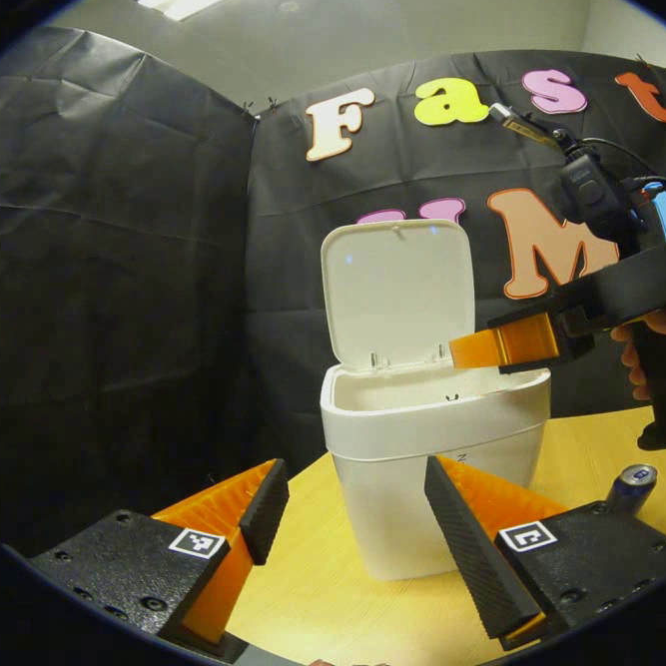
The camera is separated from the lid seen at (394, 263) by 360 millimetres.
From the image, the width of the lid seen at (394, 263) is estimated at 180 millimetres.
